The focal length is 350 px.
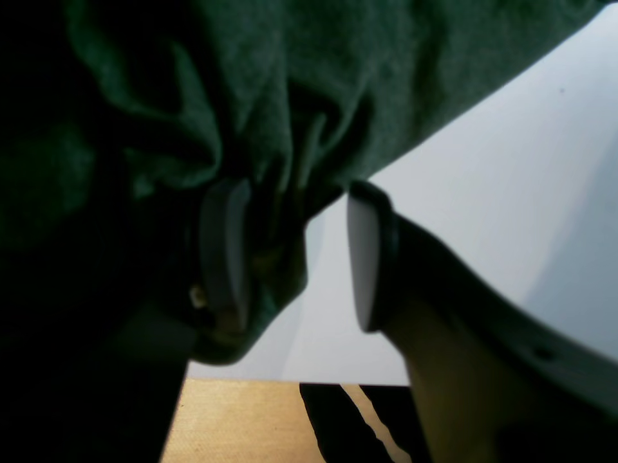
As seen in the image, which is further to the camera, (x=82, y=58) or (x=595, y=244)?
(x=595, y=244)

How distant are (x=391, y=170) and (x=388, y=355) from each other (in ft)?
0.33

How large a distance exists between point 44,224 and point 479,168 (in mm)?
160

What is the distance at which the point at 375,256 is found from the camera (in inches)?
3.35

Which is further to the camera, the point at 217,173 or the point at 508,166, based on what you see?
the point at 508,166

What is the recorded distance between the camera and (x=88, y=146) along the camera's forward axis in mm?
99

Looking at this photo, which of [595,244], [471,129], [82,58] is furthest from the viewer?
[595,244]

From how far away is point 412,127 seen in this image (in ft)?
0.41

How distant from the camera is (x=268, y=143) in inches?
4.25

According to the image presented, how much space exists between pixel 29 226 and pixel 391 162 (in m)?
0.12

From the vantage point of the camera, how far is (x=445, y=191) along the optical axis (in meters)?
0.15

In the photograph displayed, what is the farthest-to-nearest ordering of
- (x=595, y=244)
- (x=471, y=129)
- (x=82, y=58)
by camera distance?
1. (x=595, y=244)
2. (x=471, y=129)
3. (x=82, y=58)

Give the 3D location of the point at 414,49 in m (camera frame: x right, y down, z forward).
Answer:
(0.034, -0.059, 0.116)

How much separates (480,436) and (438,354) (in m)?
0.01

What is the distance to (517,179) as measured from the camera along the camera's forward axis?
161 millimetres

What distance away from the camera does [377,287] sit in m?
0.09

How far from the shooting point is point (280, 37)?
0.10 m

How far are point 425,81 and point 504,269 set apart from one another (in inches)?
4.39

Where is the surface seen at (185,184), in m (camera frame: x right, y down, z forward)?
(-0.038, -0.014, 0.108)

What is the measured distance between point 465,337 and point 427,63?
0.09 meters

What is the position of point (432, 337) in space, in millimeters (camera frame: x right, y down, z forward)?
(25, 22, 74)

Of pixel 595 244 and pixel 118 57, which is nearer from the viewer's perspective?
pixel 118 57

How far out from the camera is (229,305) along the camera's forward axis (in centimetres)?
9.2
